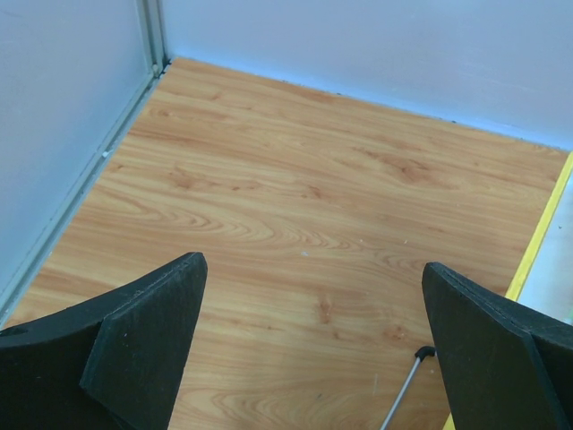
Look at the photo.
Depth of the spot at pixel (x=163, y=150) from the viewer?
57.2 cm
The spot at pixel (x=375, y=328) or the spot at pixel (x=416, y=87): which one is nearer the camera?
the spot at pixel (x=375, y=328)
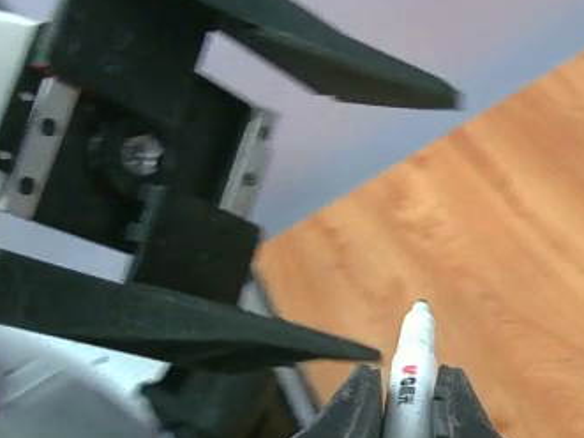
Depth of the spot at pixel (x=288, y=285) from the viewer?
76.8 cm
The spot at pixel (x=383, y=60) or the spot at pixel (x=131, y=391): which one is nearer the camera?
the spot at pixel (x=383, y=60)
